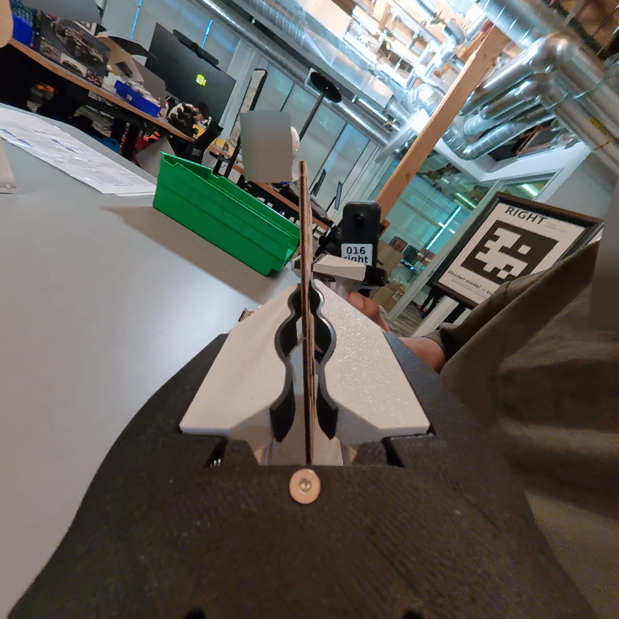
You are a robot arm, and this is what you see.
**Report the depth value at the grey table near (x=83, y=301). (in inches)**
Approximately 9.3 inches.

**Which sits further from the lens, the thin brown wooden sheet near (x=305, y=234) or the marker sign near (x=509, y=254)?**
My answer is the marker sign.

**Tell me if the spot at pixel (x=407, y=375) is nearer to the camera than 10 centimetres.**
Yes.

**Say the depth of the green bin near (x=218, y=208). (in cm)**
Around 50.2 centimetres.

